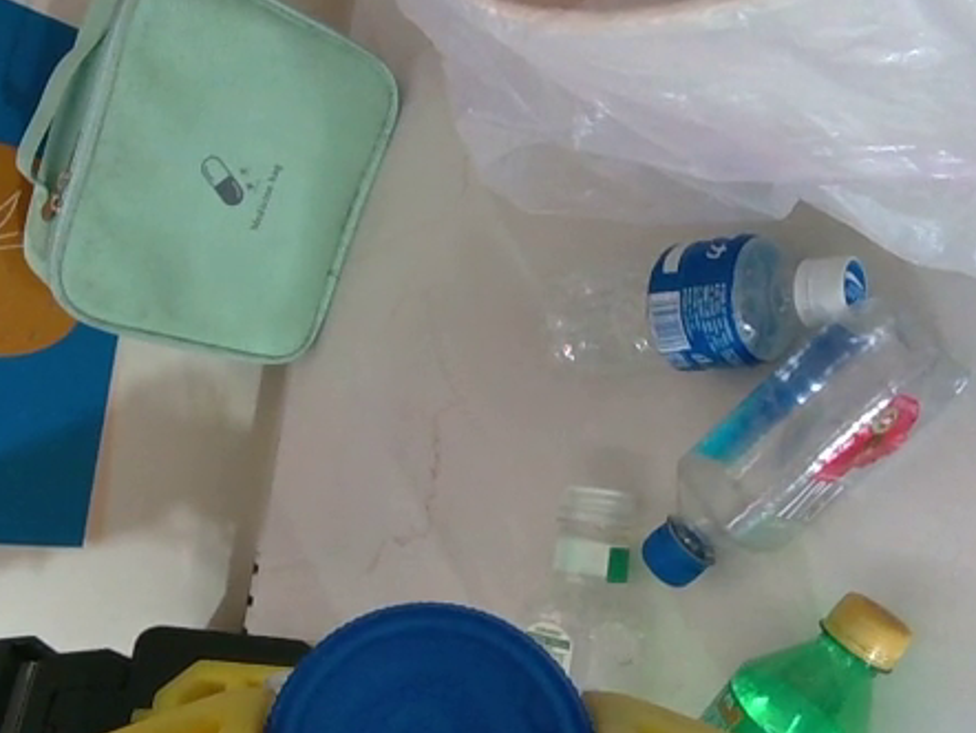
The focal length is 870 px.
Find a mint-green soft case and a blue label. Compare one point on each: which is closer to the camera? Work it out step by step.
Mint-green soft case: pixel (204, 146), depth: about 60.8 cm
Blue label: pixel (690, 290), depth: about 40.9 cm
Compare the depths: 40.9 < 60.8
Closer: blue label
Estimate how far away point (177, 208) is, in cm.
61.5
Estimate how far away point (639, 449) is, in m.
0.49
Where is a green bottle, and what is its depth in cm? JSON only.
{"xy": [802, 700], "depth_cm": 35.6}
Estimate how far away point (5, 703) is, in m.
0.18
